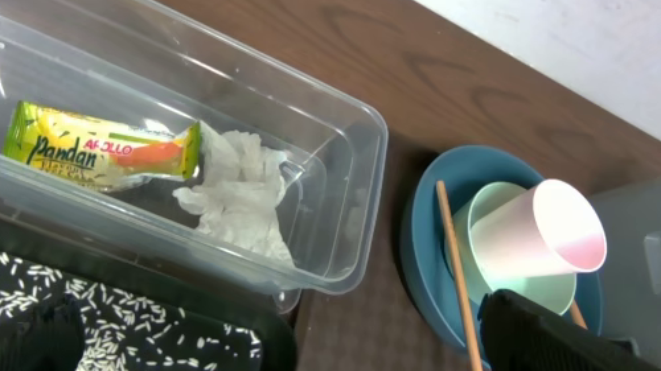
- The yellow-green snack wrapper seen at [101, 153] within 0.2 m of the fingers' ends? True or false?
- False
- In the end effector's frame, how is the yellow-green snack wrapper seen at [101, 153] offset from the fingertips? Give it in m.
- Left: 0.129 m, down: 0.058 m and forward: 0.211 m
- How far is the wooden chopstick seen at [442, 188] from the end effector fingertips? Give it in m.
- 0.341 m
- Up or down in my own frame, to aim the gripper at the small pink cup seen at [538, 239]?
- Down
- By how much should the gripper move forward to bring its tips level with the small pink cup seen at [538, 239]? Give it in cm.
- 19.4 cm
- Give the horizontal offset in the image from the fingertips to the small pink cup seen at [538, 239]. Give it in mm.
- Right: 196 mm
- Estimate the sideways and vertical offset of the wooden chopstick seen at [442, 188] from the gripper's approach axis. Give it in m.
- Right: 0.152 m and down: 0.125 m
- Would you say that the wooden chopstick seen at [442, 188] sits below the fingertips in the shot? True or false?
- False
